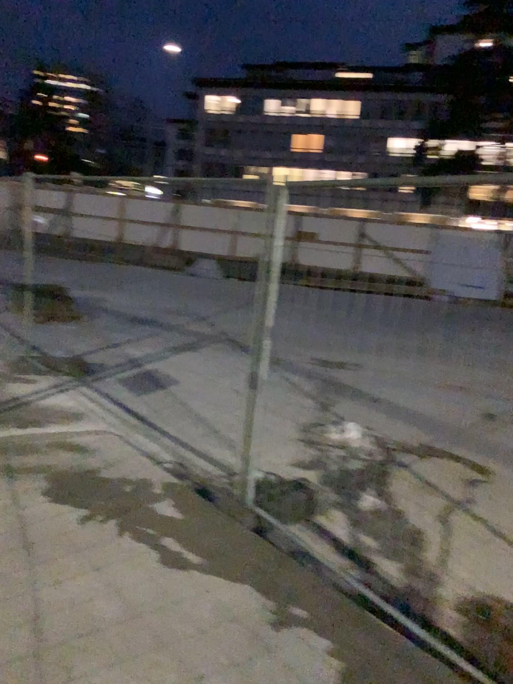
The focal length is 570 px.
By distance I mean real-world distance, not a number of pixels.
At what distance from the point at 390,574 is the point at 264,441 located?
1737mm

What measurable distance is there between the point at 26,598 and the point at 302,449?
2481 millimetres

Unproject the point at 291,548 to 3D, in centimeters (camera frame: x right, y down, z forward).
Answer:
(18, 109, 290)

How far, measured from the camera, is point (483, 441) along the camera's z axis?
15.8 feet

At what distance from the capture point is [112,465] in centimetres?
375

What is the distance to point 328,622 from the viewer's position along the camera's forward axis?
2.30 m

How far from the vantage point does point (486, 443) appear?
187 inches

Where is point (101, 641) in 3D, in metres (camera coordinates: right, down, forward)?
(-0.56, 1.11, 2.05)

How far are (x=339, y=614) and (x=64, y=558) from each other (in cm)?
125

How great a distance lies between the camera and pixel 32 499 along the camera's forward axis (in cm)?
318

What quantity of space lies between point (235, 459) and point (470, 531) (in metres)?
1.59

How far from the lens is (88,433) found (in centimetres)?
432

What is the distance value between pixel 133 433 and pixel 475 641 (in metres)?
2.76

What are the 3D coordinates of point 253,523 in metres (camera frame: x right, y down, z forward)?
(-0.01, 1.03, 3.08)

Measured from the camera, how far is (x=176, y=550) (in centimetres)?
273

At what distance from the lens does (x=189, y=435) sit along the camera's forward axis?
4.36 meters

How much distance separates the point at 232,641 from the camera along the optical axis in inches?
83.0
